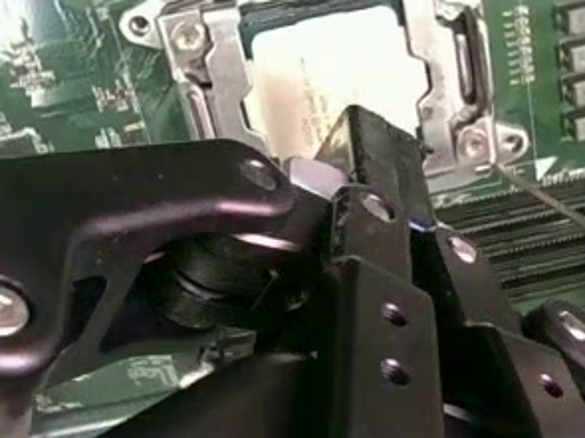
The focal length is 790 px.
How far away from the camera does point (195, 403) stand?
0.077 metres

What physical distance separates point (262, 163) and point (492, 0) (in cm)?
12.2

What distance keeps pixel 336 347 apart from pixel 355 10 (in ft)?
0.446

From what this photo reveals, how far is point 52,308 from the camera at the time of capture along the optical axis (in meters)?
0.073

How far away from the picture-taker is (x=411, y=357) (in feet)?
0.284

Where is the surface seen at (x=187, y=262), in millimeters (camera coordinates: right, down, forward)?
(-14, 6, 107)

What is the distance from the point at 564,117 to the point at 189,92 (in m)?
0.108

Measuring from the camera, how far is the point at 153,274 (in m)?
0.109

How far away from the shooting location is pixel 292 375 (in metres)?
0.086

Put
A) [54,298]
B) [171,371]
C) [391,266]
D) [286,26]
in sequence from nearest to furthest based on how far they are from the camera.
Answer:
[54,298], [391,266], [286,26], [171,371]

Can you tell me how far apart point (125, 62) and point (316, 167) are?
9.9 cm

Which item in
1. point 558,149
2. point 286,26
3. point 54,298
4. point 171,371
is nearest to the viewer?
point 54,298

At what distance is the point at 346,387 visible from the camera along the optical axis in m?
0.077

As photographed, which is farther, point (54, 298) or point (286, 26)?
point (286, 26)

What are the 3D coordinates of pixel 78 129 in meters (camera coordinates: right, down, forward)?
(-0.061, -0.025, 0.223)

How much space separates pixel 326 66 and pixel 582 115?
75 mm

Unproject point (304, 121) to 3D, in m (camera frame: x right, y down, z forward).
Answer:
(0.003, -0.027, 0.215)

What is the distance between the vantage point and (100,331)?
0.099 metres

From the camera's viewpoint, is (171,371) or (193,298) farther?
(171,371)

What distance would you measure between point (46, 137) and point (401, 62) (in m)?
0.102

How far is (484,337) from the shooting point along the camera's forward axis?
101 mm

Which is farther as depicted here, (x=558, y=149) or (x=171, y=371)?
(x=171, y=371)

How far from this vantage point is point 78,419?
0.267 metres
